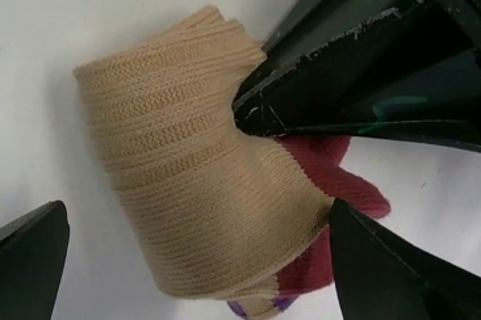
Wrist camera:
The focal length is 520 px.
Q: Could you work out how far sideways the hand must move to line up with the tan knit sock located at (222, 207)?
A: right by 8 millimeters
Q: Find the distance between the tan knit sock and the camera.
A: 149 millimeters
